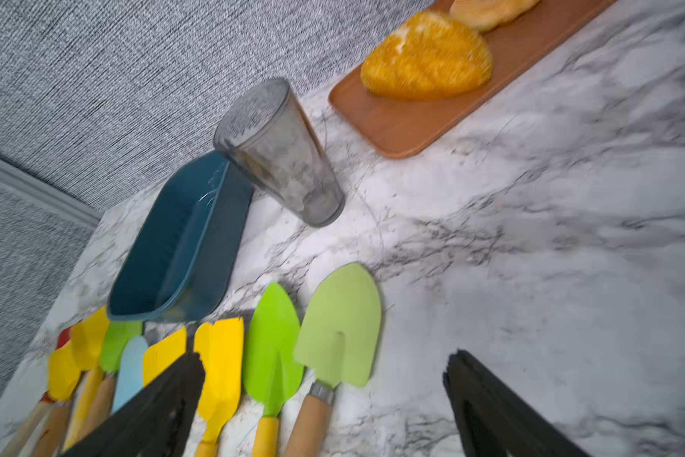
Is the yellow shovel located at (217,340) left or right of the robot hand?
left

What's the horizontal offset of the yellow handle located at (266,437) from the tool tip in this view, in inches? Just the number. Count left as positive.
+1.9

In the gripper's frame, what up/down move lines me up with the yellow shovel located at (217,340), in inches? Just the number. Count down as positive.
+5.7

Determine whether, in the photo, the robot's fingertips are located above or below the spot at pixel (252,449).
above

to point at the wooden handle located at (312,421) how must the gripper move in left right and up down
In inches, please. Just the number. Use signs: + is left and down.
+0.4, +4.9

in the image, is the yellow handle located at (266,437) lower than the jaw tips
yes

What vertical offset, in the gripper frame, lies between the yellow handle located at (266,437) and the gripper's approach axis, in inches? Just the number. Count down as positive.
+6.0

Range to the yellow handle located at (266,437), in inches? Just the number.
8.3

